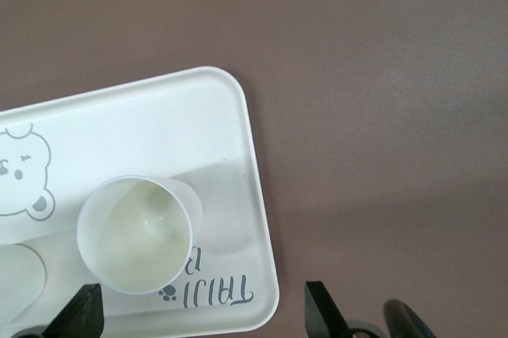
gripper aim correction toward the tray at (177, 125): 0.029 m to the left; 0.076 m up
sideways move to the cup at (138, 221): 0.064 m to the left
forward gap from the gripper tips along the approach axis to the cup at (138, 221): 0.133 m
the tray at (177, 125) depth estimate: 0.292 m
